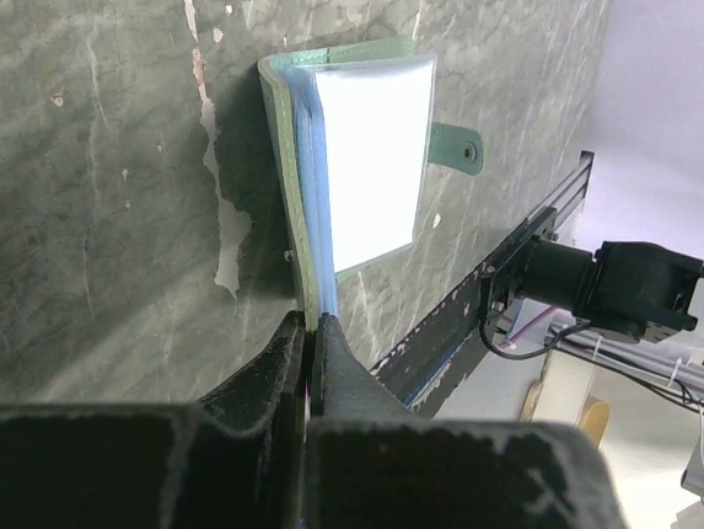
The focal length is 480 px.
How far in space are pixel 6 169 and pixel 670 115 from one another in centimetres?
73.0

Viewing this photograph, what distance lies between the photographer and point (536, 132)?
45.2cm

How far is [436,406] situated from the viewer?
0.419 m

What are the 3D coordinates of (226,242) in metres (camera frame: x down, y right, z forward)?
(-0.008, -0.046, 0.174)

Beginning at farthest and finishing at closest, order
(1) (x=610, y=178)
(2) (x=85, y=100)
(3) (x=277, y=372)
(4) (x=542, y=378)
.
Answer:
(4) (x=542, y=378) > (1) (x=610, y=178) > (2) (x=85, y=100) > (3) (x=277, y=372)

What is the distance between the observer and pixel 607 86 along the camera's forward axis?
650mm

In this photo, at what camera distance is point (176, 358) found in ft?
0.556

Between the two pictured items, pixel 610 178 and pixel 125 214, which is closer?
pixel 125 214

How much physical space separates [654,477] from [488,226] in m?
0.953

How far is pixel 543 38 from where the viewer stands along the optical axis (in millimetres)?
398

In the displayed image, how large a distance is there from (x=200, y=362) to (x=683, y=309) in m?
0.399

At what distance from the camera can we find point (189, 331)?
0.171 metres

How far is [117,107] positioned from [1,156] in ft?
0.103

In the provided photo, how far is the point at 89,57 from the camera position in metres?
0.118

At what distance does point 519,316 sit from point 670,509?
2.625ft

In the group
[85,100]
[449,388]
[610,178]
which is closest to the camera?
[85,100]

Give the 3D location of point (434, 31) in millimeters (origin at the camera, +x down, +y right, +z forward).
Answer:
(-122, 43, 253)

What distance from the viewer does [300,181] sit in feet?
0.417

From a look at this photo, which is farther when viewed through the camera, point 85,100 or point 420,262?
point 420,262

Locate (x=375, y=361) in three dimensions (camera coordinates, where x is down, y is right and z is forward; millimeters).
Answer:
(61, 14, 303)

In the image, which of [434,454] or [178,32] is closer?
[434,454]

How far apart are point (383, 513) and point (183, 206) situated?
0.141 m

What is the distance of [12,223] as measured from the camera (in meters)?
0.114
